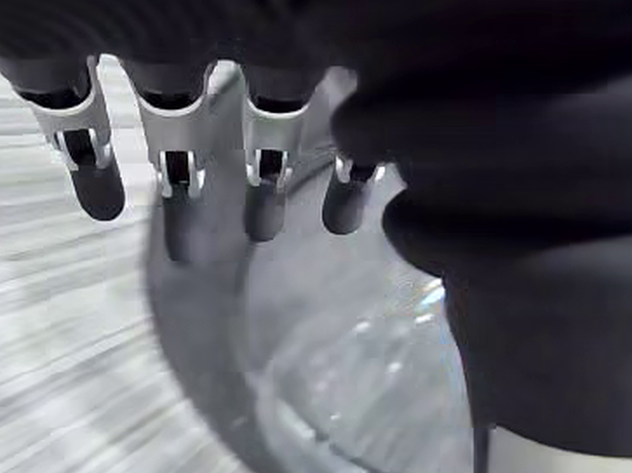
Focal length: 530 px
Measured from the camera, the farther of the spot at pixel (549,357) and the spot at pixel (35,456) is the spot at pixel (35,456).
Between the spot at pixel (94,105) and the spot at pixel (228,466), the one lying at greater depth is the spot at pixel (228,466).
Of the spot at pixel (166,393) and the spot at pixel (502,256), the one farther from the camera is the spot at pixel (166,393).
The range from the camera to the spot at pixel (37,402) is 54.2 cm.
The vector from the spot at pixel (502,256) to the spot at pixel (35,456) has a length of 60.0 cm.
